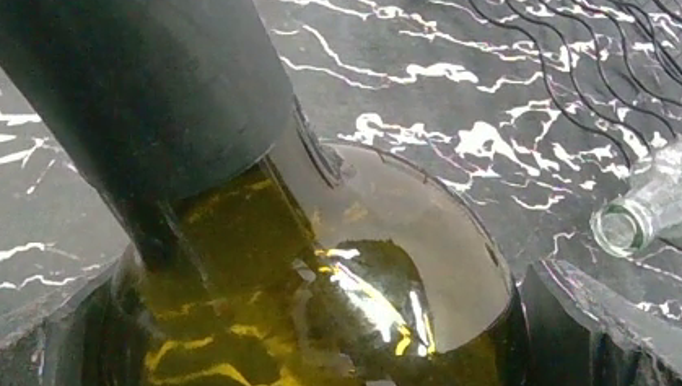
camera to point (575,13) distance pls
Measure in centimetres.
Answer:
55.3cm or so.
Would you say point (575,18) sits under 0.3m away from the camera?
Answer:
No.
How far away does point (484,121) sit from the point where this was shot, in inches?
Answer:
Roughly 17.2in.
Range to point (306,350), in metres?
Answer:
0.097m.
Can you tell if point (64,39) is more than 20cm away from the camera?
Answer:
No.
